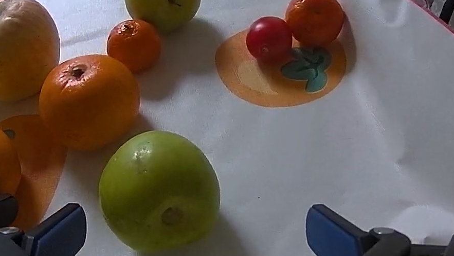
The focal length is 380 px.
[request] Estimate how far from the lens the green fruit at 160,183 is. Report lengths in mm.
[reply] 149
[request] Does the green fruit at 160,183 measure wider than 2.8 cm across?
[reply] yep
